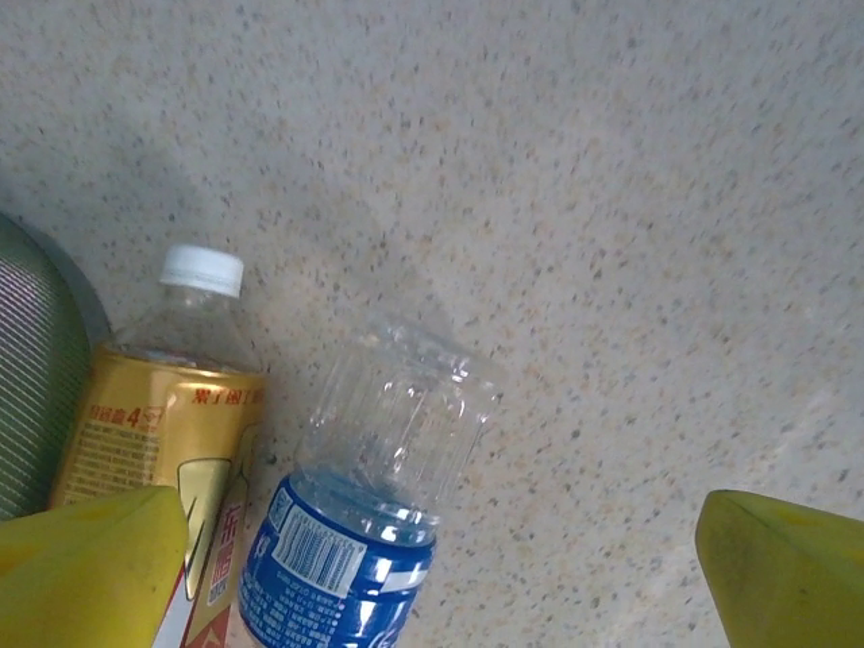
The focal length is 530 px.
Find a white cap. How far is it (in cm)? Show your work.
Pixel: (193, 266)
Endpoints: (199, 288), (207, 249)
Size in pixels = sqrt((207 - 199)^2 + (288 - 249)^2) = 40 px
Physical size: about 1.5 cm
Distance from the camera = focal length * physical size / size in pixels = 530 * 1.5 / 40 = 19.9 cm
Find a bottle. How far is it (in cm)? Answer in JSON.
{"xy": [172, 408], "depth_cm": 18.0}
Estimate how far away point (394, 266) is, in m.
0.24
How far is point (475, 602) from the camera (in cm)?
22.4
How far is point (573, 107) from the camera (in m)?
0.24
